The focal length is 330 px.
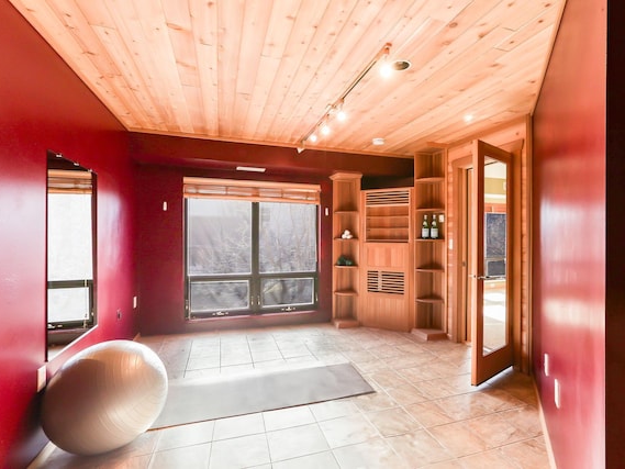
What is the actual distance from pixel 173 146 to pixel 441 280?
3.87 metres

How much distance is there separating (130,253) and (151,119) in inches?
63.9

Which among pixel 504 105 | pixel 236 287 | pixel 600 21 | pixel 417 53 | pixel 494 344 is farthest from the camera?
pixel 236 287

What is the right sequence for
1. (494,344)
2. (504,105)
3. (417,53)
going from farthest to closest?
1. (494,344)
2. (504,105)
3. (417,53)

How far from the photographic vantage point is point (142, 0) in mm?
1759

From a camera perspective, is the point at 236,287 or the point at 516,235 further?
the point at 236,287

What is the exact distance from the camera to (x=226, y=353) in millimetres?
3897

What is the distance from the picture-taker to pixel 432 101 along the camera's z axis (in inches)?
115

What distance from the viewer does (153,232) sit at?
456 centimetres

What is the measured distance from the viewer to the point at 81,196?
2.65 m

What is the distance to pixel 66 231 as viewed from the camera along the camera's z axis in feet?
7.97

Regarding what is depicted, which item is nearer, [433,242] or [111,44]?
[111,44]

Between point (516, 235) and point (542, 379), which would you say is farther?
point (516, 235)

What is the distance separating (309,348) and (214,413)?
161 centimetres

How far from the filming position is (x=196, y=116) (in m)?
3.45

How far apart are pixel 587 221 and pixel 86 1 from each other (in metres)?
2.59

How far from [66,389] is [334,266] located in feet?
12.1

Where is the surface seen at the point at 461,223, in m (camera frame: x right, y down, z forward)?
(1.88, -0.14, 4.08)

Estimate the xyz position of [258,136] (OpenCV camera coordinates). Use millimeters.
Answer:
(-650, -1193, 4079)

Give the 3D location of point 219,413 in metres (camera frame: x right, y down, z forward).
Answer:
(-0.72, 1.39, 2.60)

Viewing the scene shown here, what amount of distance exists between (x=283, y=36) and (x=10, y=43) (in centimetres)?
144

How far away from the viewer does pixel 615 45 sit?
1.02 m

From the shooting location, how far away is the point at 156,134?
3.94 meters
